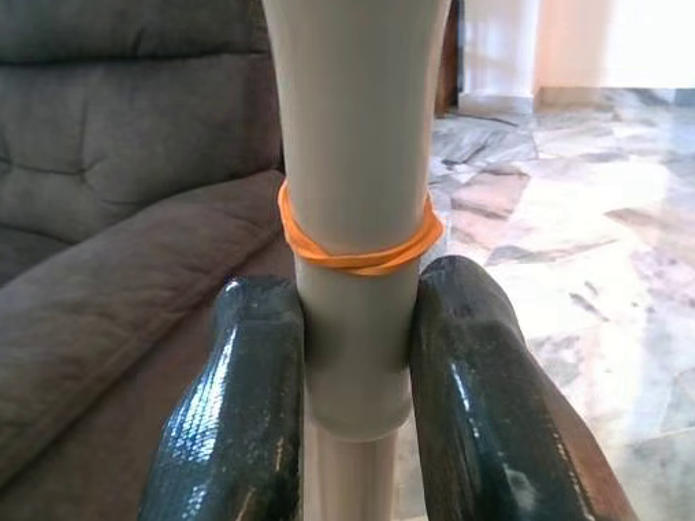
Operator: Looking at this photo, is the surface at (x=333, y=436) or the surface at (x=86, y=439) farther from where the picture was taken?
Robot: the surface at (x=86, y=439)
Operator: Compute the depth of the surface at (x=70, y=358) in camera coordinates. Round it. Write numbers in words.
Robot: twenty-two inches
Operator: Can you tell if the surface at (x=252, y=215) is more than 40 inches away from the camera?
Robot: no
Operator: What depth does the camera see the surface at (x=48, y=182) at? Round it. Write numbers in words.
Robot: thirty-nine inches
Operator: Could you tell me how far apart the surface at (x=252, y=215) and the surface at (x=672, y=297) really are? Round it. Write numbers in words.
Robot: forty-three inches
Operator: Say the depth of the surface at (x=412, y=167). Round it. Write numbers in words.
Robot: three inches
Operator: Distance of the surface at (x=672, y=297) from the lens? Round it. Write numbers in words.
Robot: fifty-four inches
